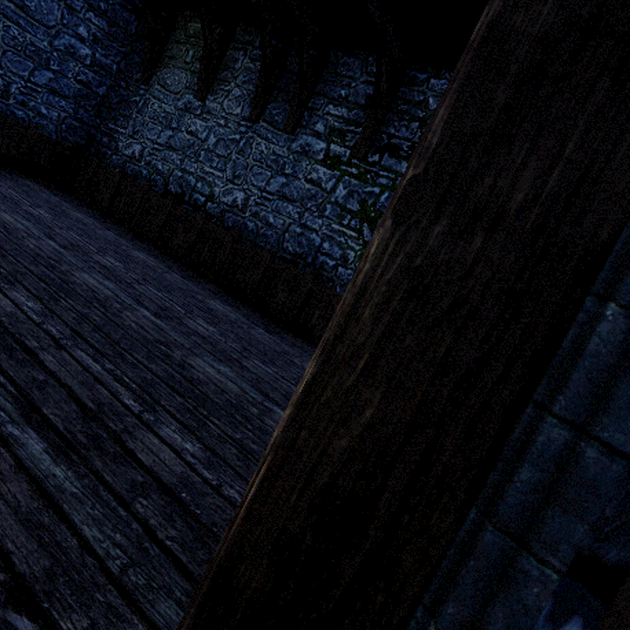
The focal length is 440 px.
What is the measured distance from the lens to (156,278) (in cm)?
672

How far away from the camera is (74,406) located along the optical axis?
2636mm

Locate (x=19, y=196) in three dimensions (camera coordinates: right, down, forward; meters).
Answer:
(-4.92, -2.02, 7.96)

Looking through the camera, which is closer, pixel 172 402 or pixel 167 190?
pixel 172 402

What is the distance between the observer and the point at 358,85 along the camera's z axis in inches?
313

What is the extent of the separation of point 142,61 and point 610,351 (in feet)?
41.2

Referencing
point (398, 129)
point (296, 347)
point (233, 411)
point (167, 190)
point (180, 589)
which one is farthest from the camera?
point (167, 190)

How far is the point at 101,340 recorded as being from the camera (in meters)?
3.68

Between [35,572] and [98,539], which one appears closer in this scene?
[35,572]

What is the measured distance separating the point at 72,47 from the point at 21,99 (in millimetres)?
1626

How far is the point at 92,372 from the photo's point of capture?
313cm

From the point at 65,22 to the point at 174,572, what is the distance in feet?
39.6

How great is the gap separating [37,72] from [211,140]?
411 centimetres

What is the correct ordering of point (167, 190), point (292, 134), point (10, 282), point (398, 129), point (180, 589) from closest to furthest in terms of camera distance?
point (180, 589), point (10, 282), point (398, 129), point (292, 134), point (167, 190)

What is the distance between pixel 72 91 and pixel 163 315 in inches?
340

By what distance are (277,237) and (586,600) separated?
26.7ft

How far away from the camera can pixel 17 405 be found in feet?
7.96

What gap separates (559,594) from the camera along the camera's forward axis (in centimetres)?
59

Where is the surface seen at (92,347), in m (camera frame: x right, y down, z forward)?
(-1.65, 0.24, 3.50)

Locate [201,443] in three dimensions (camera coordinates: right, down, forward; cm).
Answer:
(-69, 80, 284)

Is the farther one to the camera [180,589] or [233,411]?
[233,411]

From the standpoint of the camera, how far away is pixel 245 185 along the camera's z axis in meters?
8.99

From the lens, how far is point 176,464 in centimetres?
252
